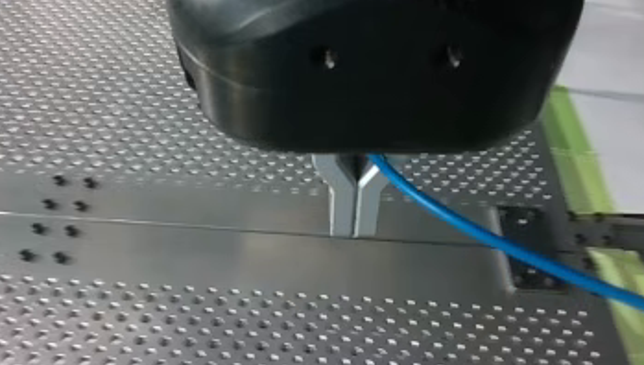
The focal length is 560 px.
depth to pixel column 32, row 102: 633 millimetres
range to pixel column 482, row 168: 630 millimetres
pixel column 98, row 168 depth estimate: 578 millimetres
pixel column 56, row 264 depth estimate: 499 millimetres
